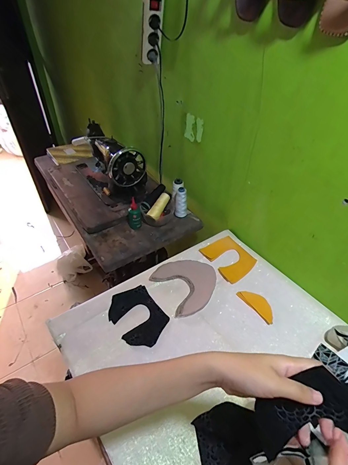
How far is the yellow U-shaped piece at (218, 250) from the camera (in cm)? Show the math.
Endpoints: (215, 241), (246, 275)
Actual size ~ 14.2 cm
Size in pixels = sqrt((246 - 215)**2 + (275 - 241)**2) = 46 px
Focal length ~ 270 px
Distance = focal length * actual size / size in pixels = 270 * 14.2 / 46 = 83.3 cm
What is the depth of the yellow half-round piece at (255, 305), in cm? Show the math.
Endpoints: (238, 291), (272, 323)
Actual size ~ 12.4 cm
Size in pixels = sqrt((272 - 238)**2 + (323 - 291)**2) = 47 px
Distance = focal length * actual size / size in pixels = 270 * 12.4 / 47 = 71.2 cm
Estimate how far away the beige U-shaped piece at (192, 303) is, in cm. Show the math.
Endpoints: (149, 279), (216, 279)
Actual size ~ 19.1 cm
Size in pixels = 216 - 149 = 67 px
Distance = focal length * actual size / size in pixels = 270 * 19.1 / 67 = 77.0 cm
